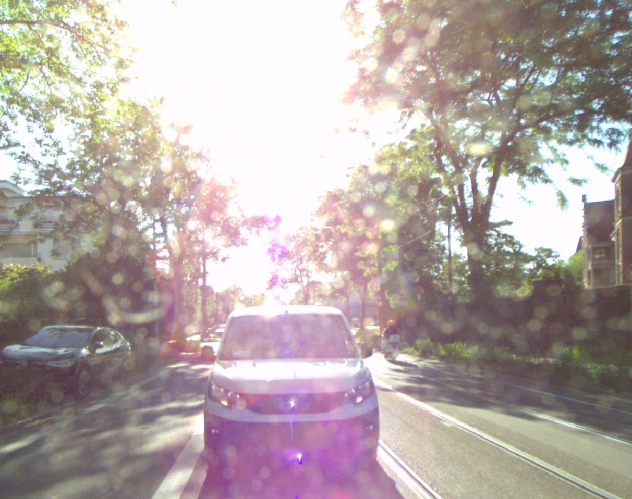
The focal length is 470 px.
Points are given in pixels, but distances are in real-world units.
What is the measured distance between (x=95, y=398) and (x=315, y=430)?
8.55 m

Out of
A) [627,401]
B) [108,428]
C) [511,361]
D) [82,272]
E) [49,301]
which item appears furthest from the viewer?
[82,272]

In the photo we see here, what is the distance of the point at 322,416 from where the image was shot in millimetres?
4083

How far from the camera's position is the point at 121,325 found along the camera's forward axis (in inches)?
1023

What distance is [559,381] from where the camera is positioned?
11.3m

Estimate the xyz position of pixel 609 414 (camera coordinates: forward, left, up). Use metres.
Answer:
(8.26, -5.07, -2.90)

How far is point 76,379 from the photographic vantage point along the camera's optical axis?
30.9ft

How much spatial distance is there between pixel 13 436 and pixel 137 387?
5.73m

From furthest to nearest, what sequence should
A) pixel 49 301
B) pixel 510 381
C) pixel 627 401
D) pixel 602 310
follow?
pixel 49 301, pixel 602 310, pixel 510 381, pixel 627 401

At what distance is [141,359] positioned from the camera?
52.4 ft

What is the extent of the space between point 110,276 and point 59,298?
567 cm

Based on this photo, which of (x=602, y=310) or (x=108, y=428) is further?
(x=602, y=310)

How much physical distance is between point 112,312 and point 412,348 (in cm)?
1665

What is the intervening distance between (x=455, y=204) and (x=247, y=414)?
44.4 ft

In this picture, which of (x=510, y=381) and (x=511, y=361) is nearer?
(x=510, y=381)

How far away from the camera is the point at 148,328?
3327cm

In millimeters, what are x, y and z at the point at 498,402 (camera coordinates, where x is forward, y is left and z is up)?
(9428, -3628, -3100)

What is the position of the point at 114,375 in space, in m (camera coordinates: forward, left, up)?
(11.66, 5.29, -3.27)

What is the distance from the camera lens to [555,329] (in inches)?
683

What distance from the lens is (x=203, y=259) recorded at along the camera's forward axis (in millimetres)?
41858

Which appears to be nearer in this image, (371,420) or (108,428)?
(371,420)

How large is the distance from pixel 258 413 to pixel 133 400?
745 cm

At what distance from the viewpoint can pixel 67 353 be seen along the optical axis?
32.6 feet
